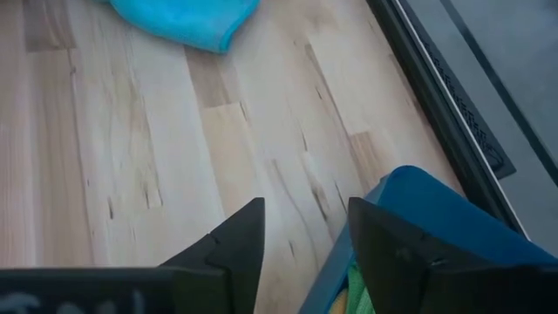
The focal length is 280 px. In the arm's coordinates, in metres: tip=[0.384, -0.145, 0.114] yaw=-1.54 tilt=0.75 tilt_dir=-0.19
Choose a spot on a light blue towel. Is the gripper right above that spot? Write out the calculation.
Light blue towel: pixel (198, 23)
Spot straight below the gripper: (262, 238)
Offset right in the picture ≈ -0.067 m
Offset up in the picture ≈ 0.189 m
Picture right, in the arm's axes = (cos(yaw), sin(yaw)) = (cos(-1.54), sin(-1.54)) = (0.031, -1.000)
Picture up, in the arm's axes = (-sin(yaw), cos(yaw)) = (1.000, 0.031)
Move = offset right × picture right + offset up × picture up = -0.067 × (0.031, -1.000) + 0.189 × (1.000, 0.031) = (0.187, 0.073) m
New position = tip + move = (0.384, -0.145) + (0.187, 0.073) = (0.571, -0.072) m
Distance to move = √(0.187² + 0.073²) = 0.201 m
Lined up (within 0.02 m)? 0.201 ≥ 0.02, so no
